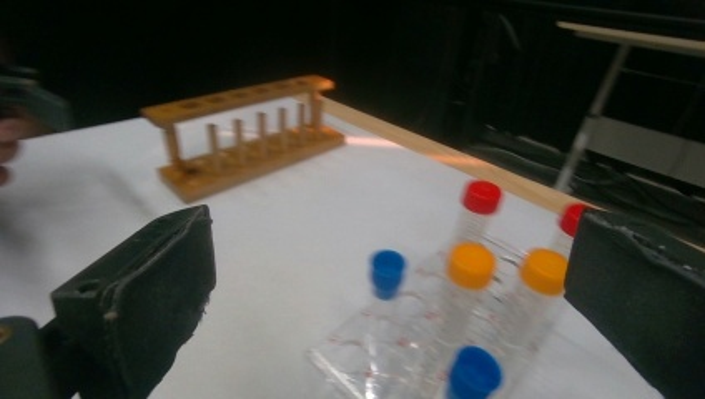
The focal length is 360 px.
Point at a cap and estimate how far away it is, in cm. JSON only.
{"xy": [544, 268], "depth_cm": 15.8}
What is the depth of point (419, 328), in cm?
19.0
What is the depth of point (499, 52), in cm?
149.1
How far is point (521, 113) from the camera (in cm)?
209.8
